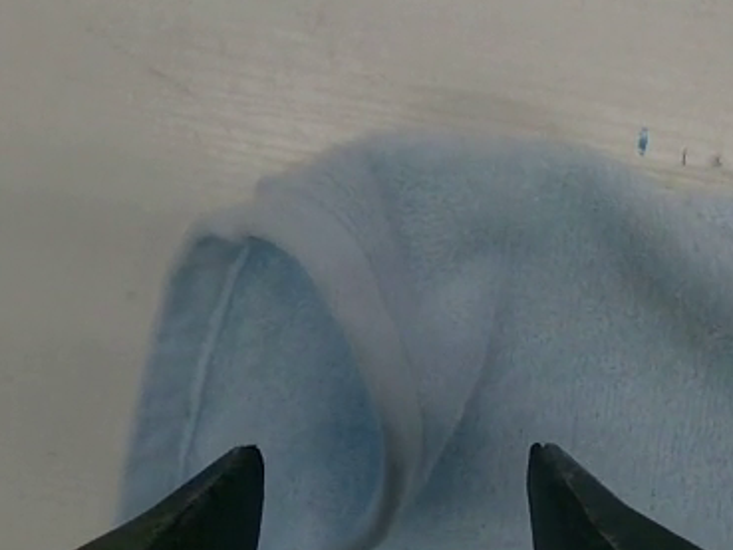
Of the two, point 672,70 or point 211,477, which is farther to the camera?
point 672,70

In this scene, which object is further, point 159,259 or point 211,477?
point 159,259

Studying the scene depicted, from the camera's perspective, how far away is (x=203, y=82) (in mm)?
194

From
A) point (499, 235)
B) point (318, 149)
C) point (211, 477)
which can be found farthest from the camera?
point (318, 149)

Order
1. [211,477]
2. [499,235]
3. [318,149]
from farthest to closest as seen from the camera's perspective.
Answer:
[318,149]
[499,235]
[211,477]

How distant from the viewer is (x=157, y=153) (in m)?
0.197

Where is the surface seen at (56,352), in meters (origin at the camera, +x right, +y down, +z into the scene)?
(-0.079, 0.020, 0.204)

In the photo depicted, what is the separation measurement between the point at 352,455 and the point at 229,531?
0.071 m

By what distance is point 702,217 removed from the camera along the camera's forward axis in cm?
17.5

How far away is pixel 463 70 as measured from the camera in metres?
0.186

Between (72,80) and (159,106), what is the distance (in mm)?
22

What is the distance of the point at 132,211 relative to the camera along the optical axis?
19.9cm

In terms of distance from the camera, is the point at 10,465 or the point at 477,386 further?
the point at 10,465

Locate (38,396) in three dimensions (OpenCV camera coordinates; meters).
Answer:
(-0.084, 0.032, 0.206)

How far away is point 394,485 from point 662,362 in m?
0.071

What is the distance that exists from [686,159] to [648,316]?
39 mm

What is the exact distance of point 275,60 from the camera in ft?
0.628

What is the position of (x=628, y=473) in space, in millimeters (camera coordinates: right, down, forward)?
(65, 49, 184)

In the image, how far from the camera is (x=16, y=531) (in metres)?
0.210

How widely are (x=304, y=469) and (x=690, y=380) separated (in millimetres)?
97

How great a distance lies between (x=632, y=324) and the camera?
17.7cm

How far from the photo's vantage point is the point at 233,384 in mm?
193

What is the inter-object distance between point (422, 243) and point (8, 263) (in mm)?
107
